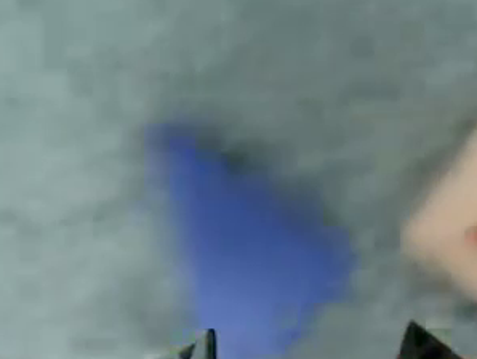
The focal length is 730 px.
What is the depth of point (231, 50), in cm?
14.8
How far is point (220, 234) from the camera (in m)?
0.153
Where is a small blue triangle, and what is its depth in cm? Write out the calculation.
Pixel: (260, 258)
Endpoints: (181, 256), (321, 222)
Apparent size = √((321 − 181)² + (256 − 222)²) = 144 px
Physical size ≈ 3.1 cm
Depth = focal length × physical size / apparent size = 730 × 3.1 / 144 = 15.7 cm
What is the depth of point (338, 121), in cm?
14.8
